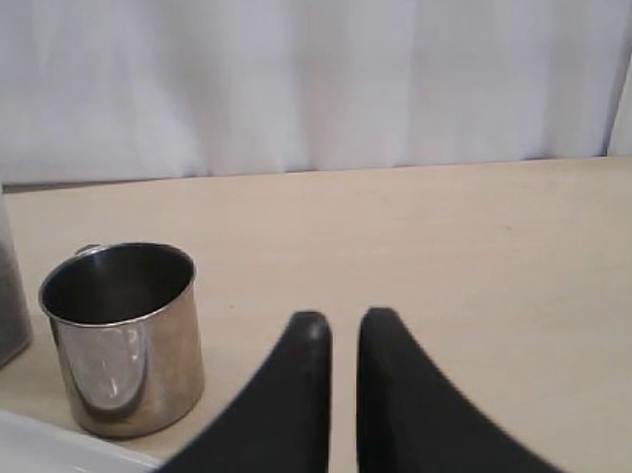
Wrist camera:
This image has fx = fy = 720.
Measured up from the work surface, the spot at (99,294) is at 5.7 cm.
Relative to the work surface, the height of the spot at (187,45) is 13.3 cm.
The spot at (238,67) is 11.1 cm above the work surface.
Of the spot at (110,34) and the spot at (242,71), the spot at (242,71) is lower.
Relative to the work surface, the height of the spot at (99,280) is 6.5 cm.
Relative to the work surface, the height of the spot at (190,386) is 1.6 cm.
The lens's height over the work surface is 29.6 cm.
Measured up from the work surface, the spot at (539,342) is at 0.0 cm.
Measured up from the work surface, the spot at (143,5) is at 17.0 cm.
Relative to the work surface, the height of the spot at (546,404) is 0.0 cm.
